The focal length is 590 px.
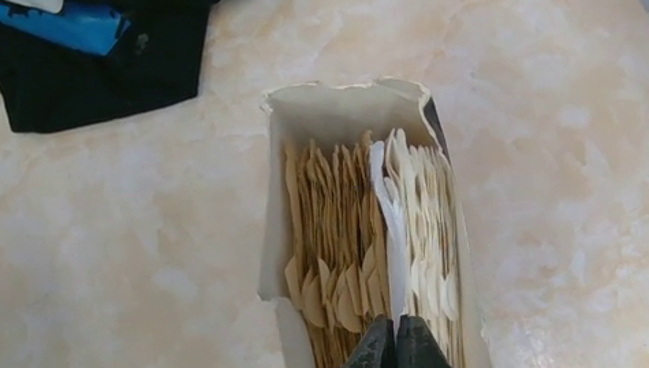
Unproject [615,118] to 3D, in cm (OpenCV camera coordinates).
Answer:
(15.8, -3.6, 30.5)

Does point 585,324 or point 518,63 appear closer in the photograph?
point 585,324

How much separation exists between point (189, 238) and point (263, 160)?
0.186 ft

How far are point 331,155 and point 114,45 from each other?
189mm

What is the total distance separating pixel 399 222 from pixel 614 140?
0.181m

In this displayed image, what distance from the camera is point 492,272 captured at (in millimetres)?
294

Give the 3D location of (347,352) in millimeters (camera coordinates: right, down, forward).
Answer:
(8, 55, 192)

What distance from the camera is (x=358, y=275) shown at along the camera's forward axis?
0.622 feet

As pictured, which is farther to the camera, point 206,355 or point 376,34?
point 376,34

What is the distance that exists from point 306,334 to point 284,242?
30mm

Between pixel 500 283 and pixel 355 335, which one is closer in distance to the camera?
pixel 355 335

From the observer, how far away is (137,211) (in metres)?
0.334

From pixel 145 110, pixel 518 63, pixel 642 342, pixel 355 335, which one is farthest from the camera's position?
pixel 145 110

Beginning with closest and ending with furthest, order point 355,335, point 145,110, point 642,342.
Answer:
point 355,335 → point 642,342 → point 145,110

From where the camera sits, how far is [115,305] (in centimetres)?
32.2

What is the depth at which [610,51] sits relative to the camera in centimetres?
31.6

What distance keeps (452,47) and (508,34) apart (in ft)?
0.106

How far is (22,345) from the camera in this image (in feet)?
1.063

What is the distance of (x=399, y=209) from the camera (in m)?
0.184

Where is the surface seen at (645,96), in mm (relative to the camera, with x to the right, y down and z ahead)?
(175, -49, 306)

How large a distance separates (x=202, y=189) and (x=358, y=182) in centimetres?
15.7

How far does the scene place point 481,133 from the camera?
1.033 feet

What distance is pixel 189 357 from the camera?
1.010ft
